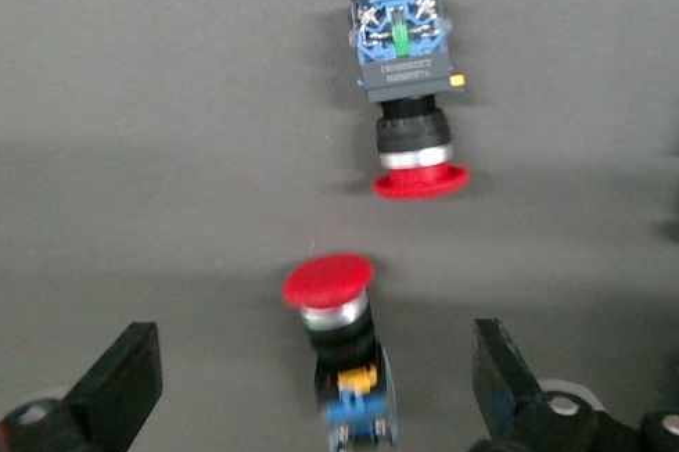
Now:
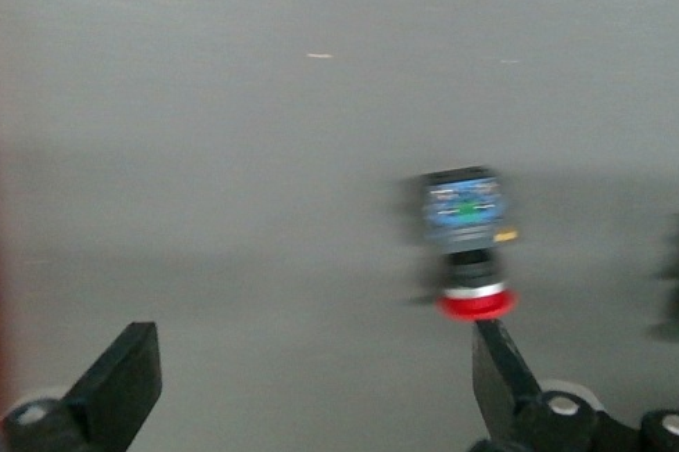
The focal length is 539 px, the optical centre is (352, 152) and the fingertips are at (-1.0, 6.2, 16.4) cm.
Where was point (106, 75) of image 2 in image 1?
out of view
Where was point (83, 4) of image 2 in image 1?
out of view
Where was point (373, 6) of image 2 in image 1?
out of view
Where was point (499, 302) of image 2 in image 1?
[449, 174]
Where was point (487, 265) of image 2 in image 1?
[429, 121]
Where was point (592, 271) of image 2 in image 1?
[583, 145]
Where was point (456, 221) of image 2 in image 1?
[386, 54]
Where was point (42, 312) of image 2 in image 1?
out of view
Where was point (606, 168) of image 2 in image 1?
out of view
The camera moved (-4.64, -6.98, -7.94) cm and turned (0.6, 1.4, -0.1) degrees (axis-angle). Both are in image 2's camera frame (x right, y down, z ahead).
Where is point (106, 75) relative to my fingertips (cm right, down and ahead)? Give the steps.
Same point in image 1: out of view, so can't triangulate
Estimated depth ≈ 29.8 cm
Right of the camera = (x − centre x) × depth / focal length = (106 − 352) × 29.8 / 539 = -13.6 cm
Down from the camera = (y − centre y) × depth / focal length = (75 − 152) × 29.8 / 539 = -4.3 cm
Offset = (right, down, depth) − fingertips = (-13.6, -4.3, 29.8) − (-1.0, 6.2, 16.4) = (-12.6, -10.5, 13.4) cm
Is that point where the fingertips would close? no
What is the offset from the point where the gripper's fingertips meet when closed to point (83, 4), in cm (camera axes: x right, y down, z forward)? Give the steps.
Same point in image 1: out of view, so can't triangulate
Estimated depth ≈ 29.1 cm
Right of the camera = (x − centre x) × depth / focal length = (83 − 352) × 29.1 / 539 = -14.5 cm
Down from the camera = (y − centre y) × depth / focal length = (4 − 152) × 29.1 / 539 = -8.0 cm
Offset = (right, down, depth) − fingertips = (-14.5, -8.0, 29.1) − (-1.0, 6.2, 16.4) = (-13.5, -14.2, 12.7) cm
Is that point where the fingertips would close? no
